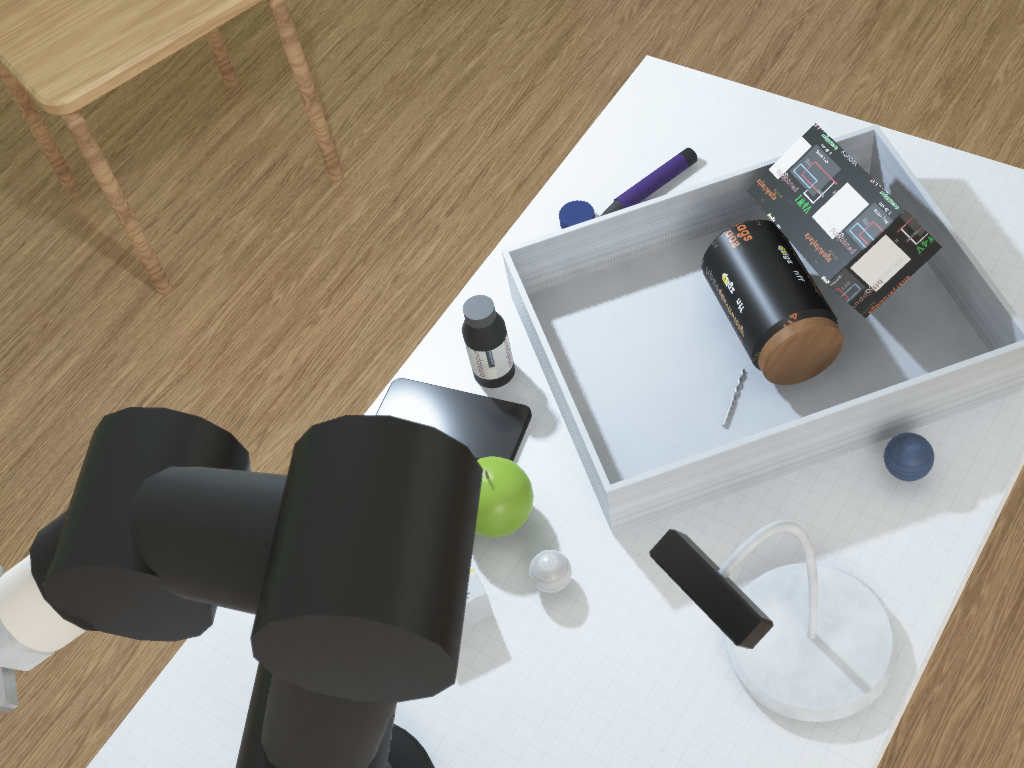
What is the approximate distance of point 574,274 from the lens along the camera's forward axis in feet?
4.489

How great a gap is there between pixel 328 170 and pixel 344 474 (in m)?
1.858

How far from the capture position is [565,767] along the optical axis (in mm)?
1079

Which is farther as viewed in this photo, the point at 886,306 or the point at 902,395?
the point at 886,306

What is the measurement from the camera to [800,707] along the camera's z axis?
106.3cm

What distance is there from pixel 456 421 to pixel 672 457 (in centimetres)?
21.0

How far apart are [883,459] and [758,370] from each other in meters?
0.147

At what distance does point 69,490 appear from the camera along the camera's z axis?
2.160m

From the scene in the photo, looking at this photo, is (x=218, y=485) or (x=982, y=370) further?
(x=982, y=370)

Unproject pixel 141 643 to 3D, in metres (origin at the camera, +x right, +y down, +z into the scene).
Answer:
(-0.547, 0.383, 1.978)

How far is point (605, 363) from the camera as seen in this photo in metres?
1.306

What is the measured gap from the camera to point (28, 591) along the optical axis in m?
0.876

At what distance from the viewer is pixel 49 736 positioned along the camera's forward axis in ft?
6.268

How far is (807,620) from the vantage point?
1105mm

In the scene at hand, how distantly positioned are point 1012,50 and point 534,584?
5.770ft

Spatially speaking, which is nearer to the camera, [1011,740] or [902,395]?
[902,395]

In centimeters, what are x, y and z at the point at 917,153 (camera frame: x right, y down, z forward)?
(42.8, -24.4, 141.5)

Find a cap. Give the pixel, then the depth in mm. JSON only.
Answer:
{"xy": [575, 213], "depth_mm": 1411}

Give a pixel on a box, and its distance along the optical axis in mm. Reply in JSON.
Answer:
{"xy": [843, 221], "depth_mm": 1209}
